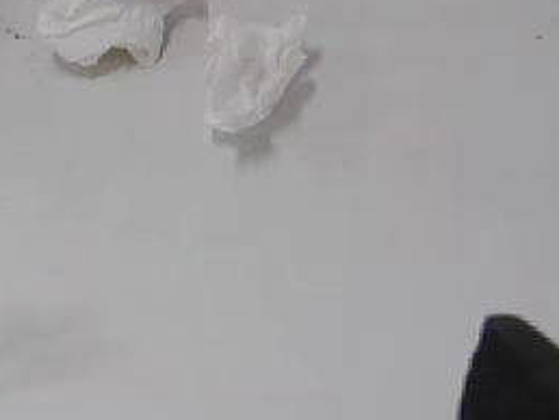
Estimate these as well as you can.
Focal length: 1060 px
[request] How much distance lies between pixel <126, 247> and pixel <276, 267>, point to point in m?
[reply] 0.056
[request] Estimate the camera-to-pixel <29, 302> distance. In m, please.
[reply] 0.378
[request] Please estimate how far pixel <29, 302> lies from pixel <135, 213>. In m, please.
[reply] 0.053
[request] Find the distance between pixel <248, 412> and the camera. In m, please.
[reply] 0.351
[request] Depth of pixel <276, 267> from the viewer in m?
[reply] 0.385
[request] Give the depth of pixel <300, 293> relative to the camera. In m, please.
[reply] 0.379
